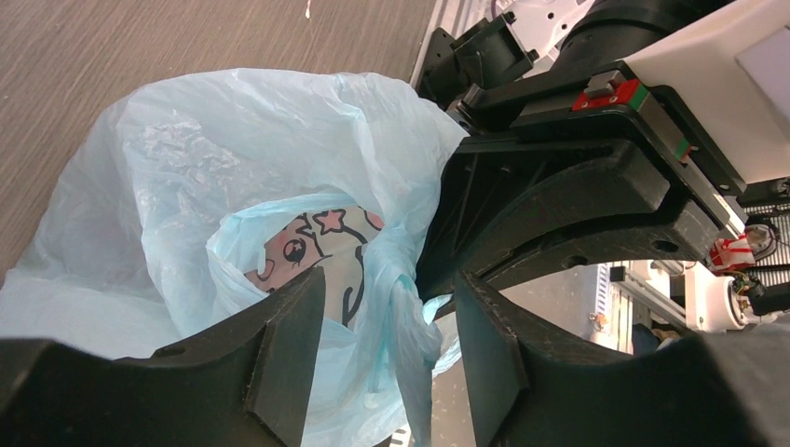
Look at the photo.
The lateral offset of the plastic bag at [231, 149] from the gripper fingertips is 0.082 metres to the left.
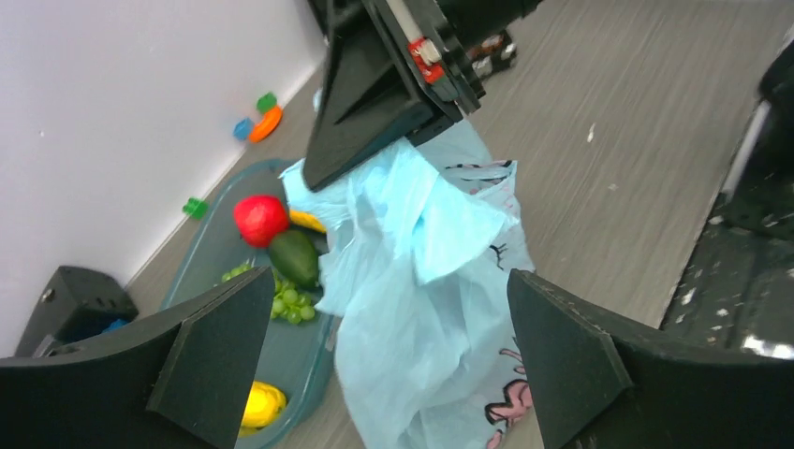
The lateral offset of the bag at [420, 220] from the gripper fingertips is 0.014 metres to the right.
